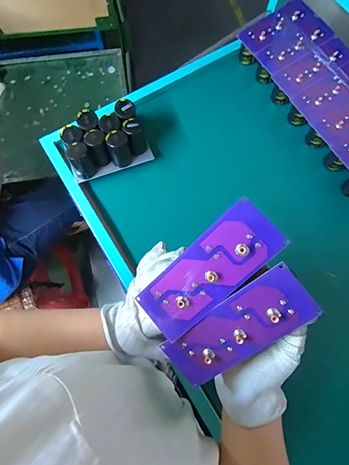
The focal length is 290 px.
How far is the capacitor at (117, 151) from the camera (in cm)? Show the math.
Opposite edges: (113, 130), (124, 167)
Physical span ≈ 6.4 cm
Span in the image = sqrt((124 - 113)^2 + (167 - 130)^2) = 39 px
Depth = focal length * physical span / span in the image = 290 * 6.4 / 39 = 47.6 cm
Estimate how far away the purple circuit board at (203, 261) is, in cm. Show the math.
Opposite edges: (151, 319), (266, 217)
Physical span ≈ 13.5 cm
Span in the image = sqrt((266 - 151)^2 + (319 - 217)^2) = 154 px
Depth = focal length * physical span / span in the image = 290 * 13.5 / 154 = 25.4 cm
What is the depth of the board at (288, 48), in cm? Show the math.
Opposite edges: (250, 38), (334, 38)
Physical span ≈ 15.4 cm
Span in the image = 334 - 250 = 84 px
Depth = focal length * physical span / span in the image = 290 * 15.4 / 84 = 53.2 cm
